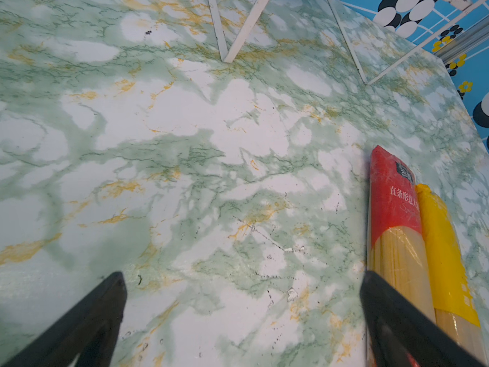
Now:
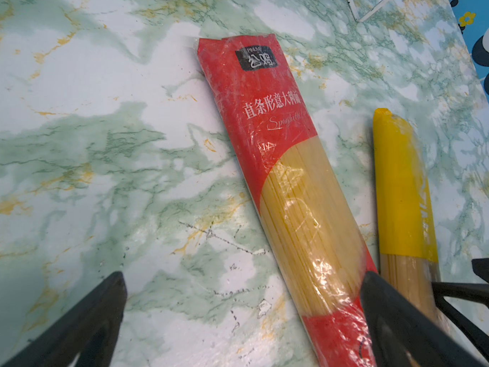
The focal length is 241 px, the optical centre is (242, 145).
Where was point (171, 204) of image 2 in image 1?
[227, 202]
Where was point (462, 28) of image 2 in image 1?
[462, 94]
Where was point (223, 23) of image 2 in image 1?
[264, 80]
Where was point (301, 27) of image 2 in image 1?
[320, 86]
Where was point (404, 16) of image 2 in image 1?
[406, 82]
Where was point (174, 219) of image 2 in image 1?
[229, 213]
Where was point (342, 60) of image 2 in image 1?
[353, 112]
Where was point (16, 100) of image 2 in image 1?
[139, 121]
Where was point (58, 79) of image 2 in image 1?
[162, 110]
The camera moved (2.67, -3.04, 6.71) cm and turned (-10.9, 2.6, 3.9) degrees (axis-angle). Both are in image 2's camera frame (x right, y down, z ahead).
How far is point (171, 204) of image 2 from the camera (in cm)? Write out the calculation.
Match in image 1: (227, 202)
Lens distortion: small
Without the rotation = (227, 202) rotated by (10.9, -2.6, -3.9) degrees = (219, 156)
Shift in x = 219 − 171 = 48 px
Pixels from centre = 219 − 242 = -23 px
Depth = (focal length × move right − pixels from centre × move ahead) ÷ shift = (241 × 2.67 − (-23) × 6.71) ÷ 48 = (643.47 − (-154.33)) ÷ 48 = 797.8 ÷ 48 = 16.6 cm
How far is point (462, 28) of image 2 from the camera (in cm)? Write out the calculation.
Match in image 1: (462, 94)
Lens distortion: small, but non-square pixels can throw off triangulation
Depth by eye ≈ 60.7 cm
